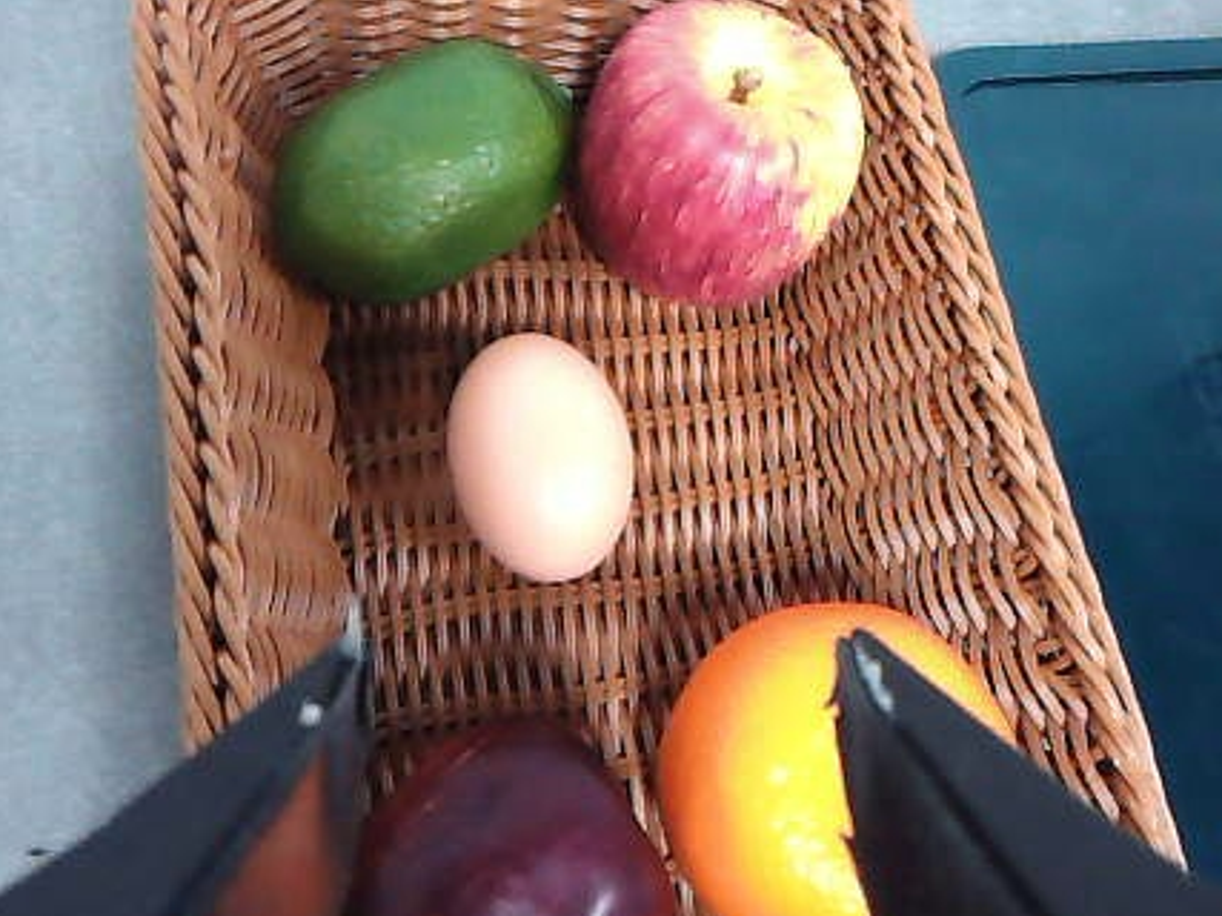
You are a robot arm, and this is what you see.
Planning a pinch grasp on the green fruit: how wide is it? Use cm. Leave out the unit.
5.0
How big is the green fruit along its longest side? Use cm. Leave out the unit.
8.2
